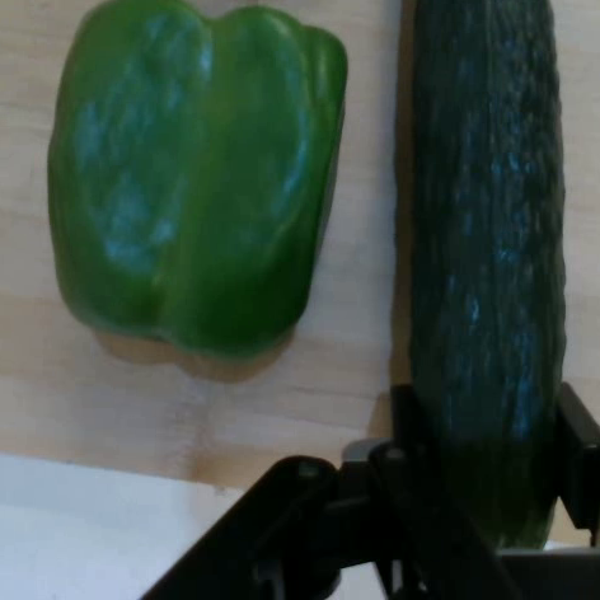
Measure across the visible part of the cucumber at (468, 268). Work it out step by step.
Physical span: about 3.2 cm
Endpoints: (412, 268), (563, 268)
Apparent span = 563 - 412 = 151 px
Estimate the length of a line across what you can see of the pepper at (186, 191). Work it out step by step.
Physical span: about 7.0 cm
Endpoints: (162, 339), (216, 19)
Apparent span = sqrt((216 - 162)^2 + (339 - 19)^2) = 325 px
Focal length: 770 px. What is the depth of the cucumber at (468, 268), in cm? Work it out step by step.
Depth = focal length * physical span / apparent span = 770 * 3.2 / 151 = 16.3 cm
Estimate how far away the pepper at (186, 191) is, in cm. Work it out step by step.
Depth = focal length * physical span / apparent span = 770 * 7.0 / 325 = 16.6 cm
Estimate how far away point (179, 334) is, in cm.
16.9
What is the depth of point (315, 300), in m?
0.216
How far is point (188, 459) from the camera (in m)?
0.214
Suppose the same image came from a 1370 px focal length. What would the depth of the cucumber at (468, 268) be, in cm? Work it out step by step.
Depth = focal length * physical span / apparent span = 1370 * 3.2 / 151 = 29.0 cm
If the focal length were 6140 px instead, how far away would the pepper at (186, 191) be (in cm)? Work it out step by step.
Depth = focal length * physical span / apparent span = 6140 * 7.0 / 325 = 132.2 cm
